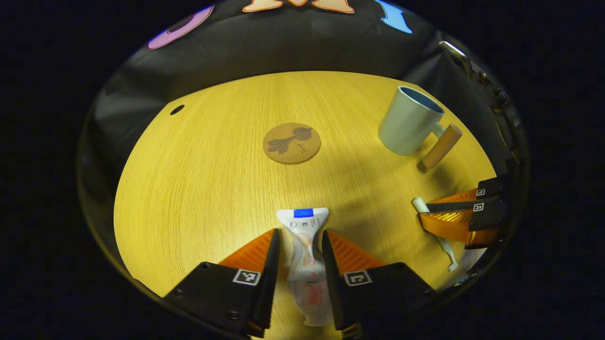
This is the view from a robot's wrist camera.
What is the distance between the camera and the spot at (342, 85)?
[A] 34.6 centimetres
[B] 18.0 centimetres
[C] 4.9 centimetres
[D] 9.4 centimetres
[A] 34.6 centimetres
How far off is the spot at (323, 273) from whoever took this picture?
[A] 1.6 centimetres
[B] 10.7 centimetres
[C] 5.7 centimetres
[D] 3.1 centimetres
[B] 10.7 centimetres
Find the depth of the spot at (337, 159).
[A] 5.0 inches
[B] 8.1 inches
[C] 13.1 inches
[B] 8.1 inches
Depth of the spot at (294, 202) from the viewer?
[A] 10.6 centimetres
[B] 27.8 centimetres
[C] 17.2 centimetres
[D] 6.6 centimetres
[C] 17.2 centimetres
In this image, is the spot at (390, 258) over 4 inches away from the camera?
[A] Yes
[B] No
[A] Yes
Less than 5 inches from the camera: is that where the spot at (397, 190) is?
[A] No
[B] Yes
[A] No
